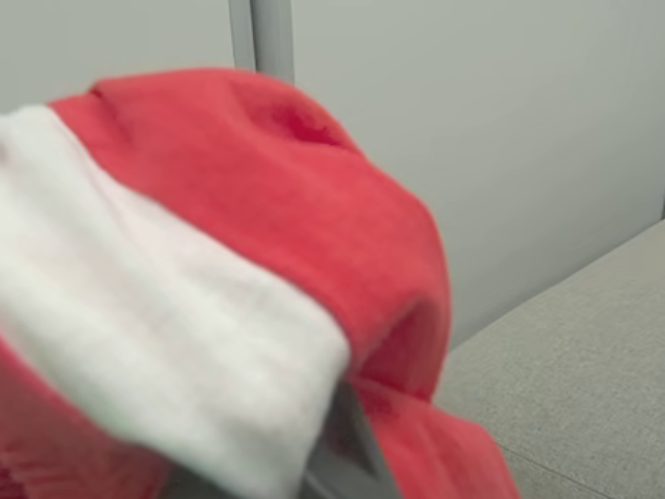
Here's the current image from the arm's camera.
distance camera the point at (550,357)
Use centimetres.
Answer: 56.3 cm
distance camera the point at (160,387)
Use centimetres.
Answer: 7.3 cm
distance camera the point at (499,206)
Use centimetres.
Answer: 108.4 cm
